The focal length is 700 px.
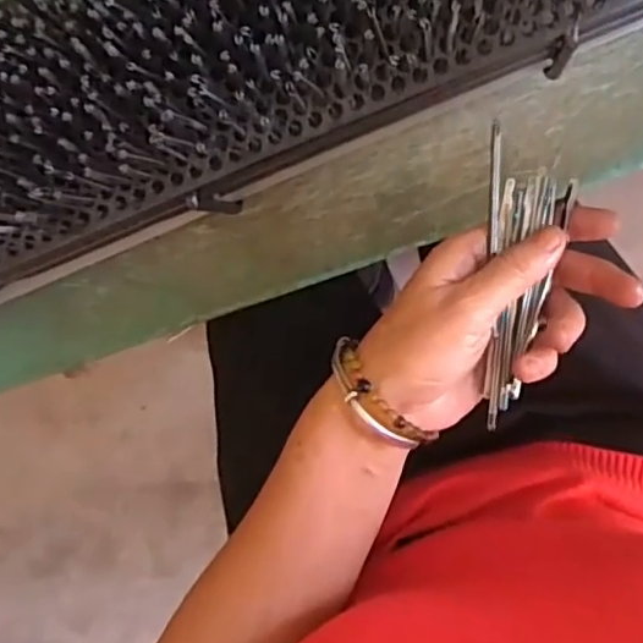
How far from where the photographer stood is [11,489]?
1.400m

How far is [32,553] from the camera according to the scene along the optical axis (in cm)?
126.0

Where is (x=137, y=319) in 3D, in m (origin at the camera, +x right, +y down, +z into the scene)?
(-0.125, -0.005, 0.502)

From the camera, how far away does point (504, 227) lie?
32.3 centimetres

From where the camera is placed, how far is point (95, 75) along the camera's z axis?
0.345 meters

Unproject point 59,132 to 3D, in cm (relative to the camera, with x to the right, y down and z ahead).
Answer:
(-12.9, -9.7, 35.4)

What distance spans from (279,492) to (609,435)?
0.223m

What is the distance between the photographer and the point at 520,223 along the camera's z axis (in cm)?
32.3

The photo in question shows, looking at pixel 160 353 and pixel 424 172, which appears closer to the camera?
pixel 424 172

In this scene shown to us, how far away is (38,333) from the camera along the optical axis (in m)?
0.520

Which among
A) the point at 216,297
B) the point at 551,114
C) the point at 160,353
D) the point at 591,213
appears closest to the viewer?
the point at 591,213

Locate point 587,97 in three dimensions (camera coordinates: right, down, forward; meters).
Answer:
(0.165, -0.140, 0.406)

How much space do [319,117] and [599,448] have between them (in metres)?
0.267

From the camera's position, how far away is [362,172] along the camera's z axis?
44.4cm

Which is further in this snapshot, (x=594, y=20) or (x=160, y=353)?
(x=160, y=353)

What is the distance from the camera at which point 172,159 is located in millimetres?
380

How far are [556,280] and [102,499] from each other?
1.069m

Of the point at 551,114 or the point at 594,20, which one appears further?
the point at 551,114

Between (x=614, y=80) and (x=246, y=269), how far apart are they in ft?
0.867

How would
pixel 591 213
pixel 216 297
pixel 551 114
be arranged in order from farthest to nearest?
pixel 216 297 → pixel 551 114 → pixel 591 213

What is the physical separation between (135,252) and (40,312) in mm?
87

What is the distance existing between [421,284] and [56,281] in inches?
11.04

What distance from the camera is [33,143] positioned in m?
0.358
